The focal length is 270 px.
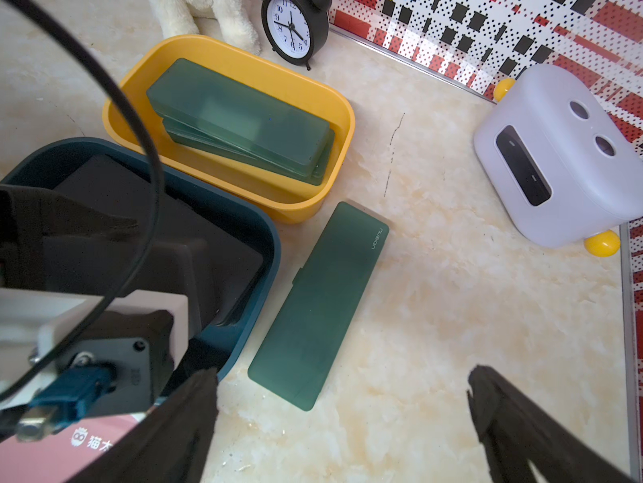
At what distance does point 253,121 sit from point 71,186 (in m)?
0.181

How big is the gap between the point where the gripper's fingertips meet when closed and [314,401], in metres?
0.180

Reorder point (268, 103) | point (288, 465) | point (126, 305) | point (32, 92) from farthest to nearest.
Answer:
point (32, 92) > point (268, 103) > point (288, 465) > point (126, 305)

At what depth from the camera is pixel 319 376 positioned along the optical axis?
26.1cm

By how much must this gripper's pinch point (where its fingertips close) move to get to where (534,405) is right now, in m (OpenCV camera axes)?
(0.051, -0.007, -0.025)

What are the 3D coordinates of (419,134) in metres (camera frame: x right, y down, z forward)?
(0.151, -0.152, 0.402)

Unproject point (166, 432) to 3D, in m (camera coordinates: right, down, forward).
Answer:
(-0.039, 0.046, 0.073)

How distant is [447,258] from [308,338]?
19.9 cm

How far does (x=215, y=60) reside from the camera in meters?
0.347

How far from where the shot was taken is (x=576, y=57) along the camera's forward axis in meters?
0.377

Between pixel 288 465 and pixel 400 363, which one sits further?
pixel 400 363

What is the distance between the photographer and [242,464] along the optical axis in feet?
0.829

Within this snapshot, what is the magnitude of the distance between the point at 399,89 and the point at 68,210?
44.0cm

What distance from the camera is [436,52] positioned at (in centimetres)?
46.7

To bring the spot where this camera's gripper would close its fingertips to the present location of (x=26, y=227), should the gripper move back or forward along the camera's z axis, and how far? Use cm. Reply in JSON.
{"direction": "forward", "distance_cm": 4.9}

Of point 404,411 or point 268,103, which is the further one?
point 268,103

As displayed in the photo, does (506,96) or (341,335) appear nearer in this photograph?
(341,335)

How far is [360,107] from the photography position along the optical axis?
409mm

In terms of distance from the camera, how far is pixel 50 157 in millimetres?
275

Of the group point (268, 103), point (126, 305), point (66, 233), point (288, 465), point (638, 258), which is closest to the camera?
point (126, 305)

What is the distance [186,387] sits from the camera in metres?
0.086

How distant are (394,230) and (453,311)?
0.114 m

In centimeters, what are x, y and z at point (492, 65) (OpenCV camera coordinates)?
(29.5, -28.2, 43.9)

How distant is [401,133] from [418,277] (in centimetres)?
20.7

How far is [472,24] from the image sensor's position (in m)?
0.409

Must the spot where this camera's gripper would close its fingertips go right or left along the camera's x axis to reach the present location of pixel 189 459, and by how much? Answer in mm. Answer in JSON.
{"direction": "left", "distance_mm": 47}

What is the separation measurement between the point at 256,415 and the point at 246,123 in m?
0.284
